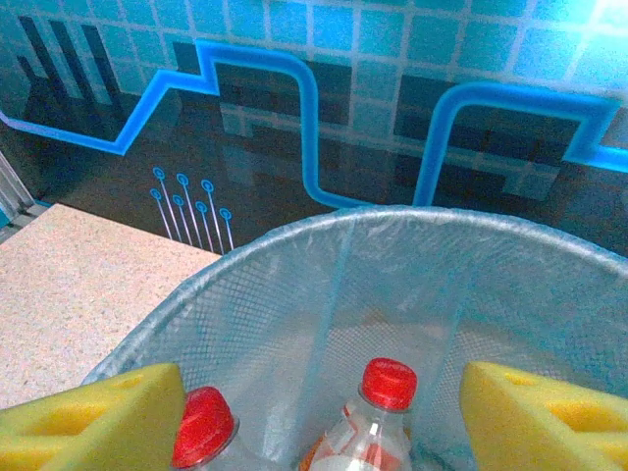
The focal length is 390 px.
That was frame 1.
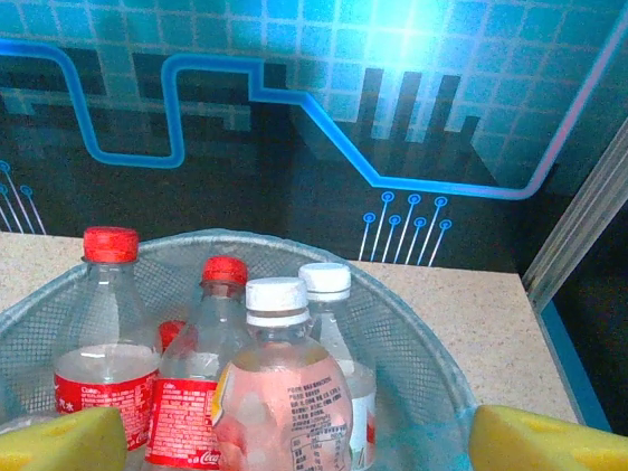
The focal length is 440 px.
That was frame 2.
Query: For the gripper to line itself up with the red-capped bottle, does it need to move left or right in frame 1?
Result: Left
